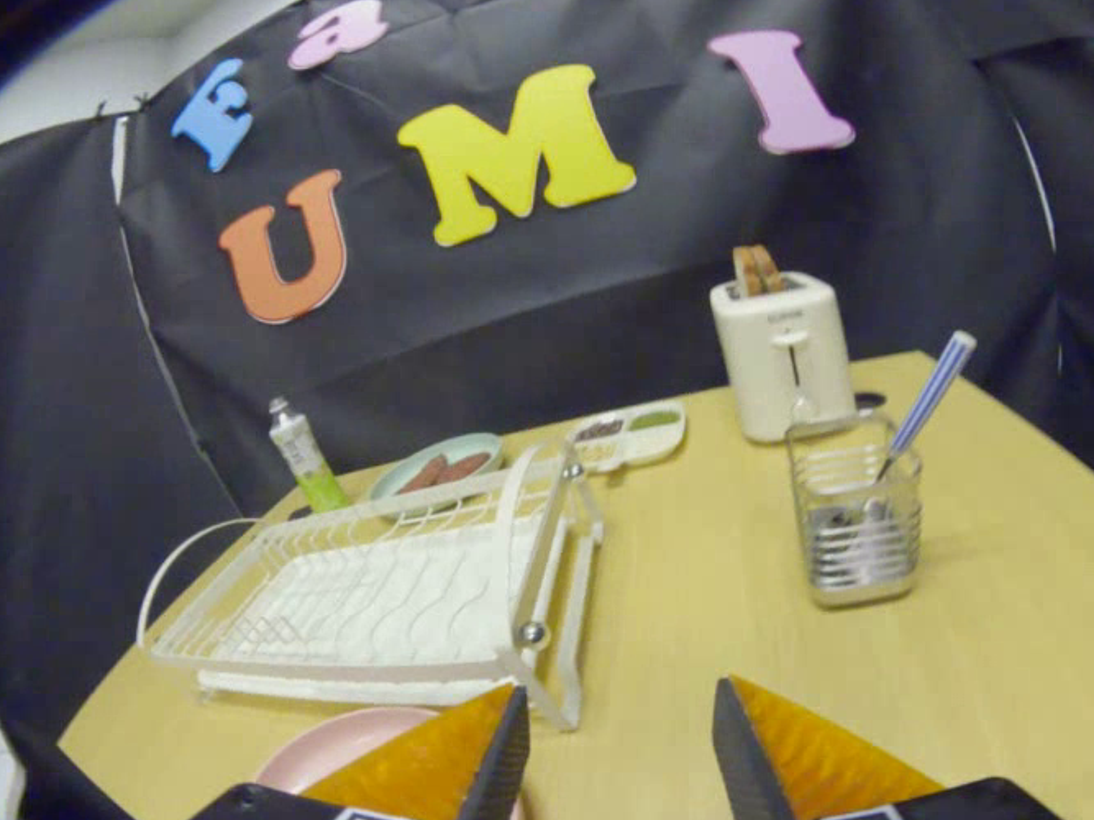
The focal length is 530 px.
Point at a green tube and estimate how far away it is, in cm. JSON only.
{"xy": [302, 455], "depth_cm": 66.8}
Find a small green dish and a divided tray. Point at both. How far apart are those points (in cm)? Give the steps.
Small green dish: at (438, 466), depth ~ 76.0 cm
Divided tray: at (630, 435), depth ~ 68.7 cm
Offset across the image ~ 29.0 cm
Depth offset = 76.0 - 68.7 = 7.3 cm
Straight-line distance = sqrt(offset across the image**2 + depth offset**2) = sqrt(29.0**2 + 7.3**2) = 29.9 cm
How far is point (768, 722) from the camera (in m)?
0.11
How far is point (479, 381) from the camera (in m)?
0.88
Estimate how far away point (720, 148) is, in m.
0.66
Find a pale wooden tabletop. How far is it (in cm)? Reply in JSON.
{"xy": [1037, 651], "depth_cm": 22.1}
